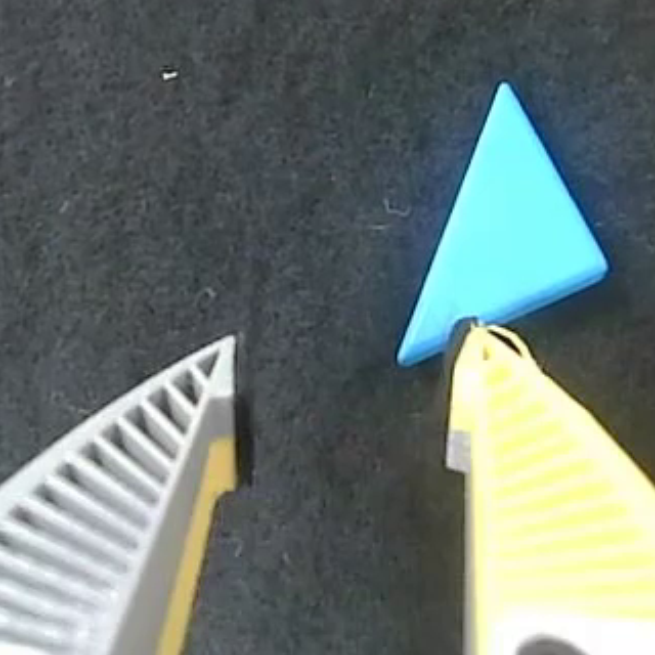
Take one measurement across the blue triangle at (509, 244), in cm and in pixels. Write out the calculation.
True size ≈ 2.4 cm
Opposite edges: (447, 221), (600, 279)
Size in the image = √((600 − 447)² + (279 − 221)²) = 164 px
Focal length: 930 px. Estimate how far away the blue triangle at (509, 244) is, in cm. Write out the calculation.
Depth = focal length × true size / size in the image = 930 × 2.4 / 164 = 13.6 cm
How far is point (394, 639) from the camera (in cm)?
13.8
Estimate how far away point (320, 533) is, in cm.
14.4
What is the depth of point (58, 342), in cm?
16.2
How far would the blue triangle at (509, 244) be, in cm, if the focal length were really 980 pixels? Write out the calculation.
Depth = focal length × true size / size in the image = 980 × 2.4 / 164 = 14.3 cm
